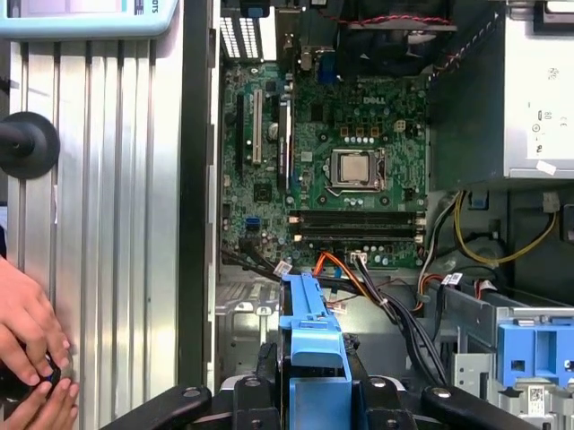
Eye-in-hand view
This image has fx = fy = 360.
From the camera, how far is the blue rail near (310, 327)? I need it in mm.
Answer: 142 millimeters
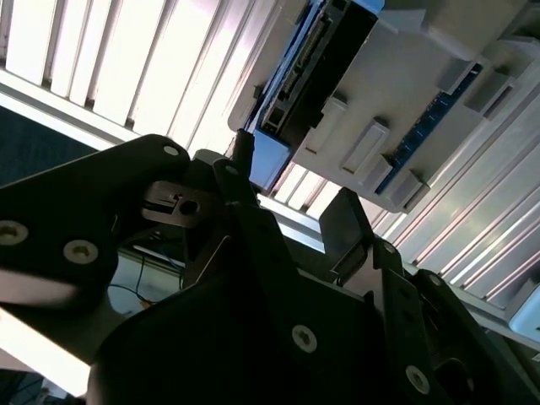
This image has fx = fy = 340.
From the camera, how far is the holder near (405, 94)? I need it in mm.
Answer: 295 millimeters
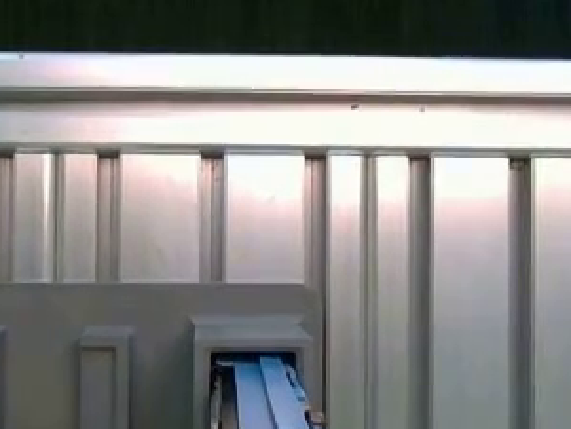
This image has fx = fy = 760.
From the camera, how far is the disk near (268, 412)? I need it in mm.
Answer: 186 millimeters
